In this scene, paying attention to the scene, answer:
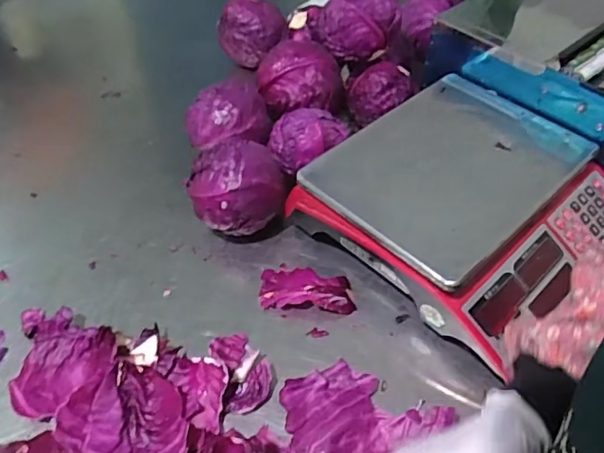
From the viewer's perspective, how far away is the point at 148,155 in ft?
2.509

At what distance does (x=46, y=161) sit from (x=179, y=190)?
0.645 feet

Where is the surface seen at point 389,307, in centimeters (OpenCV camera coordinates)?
(9.9, 9.2, 59.3)

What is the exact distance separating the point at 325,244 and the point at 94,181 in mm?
336

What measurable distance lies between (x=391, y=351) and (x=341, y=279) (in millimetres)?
97

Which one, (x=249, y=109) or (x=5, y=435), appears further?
(x=249, y=109)

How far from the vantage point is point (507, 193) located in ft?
1.832

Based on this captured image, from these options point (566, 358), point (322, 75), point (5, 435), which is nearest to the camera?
point (566, 358)

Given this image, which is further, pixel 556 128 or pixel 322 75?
pixel 322 75

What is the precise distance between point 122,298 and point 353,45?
17.44 inches

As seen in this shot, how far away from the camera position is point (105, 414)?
1.569ft

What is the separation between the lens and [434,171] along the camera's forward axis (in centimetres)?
57.8

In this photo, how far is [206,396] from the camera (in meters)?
0.506

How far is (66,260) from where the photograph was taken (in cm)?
64.1

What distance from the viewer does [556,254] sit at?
1.831 ft

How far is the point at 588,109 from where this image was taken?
60.2cm

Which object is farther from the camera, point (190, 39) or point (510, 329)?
point (190, 39)

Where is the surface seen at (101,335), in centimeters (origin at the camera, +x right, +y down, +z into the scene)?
(-20.3, 11.1, 54.0)

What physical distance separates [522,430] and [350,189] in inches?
11.50

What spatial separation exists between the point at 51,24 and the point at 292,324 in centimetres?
88.6

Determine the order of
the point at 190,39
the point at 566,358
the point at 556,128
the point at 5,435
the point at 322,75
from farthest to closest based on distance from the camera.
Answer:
the point at 190,39 → the point at 322,75 → the point at 556,128 → the point at 5,435 → the point at 566,358

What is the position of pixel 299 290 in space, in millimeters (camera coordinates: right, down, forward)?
(-2, 71, 580)

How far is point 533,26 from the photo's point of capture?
668mm
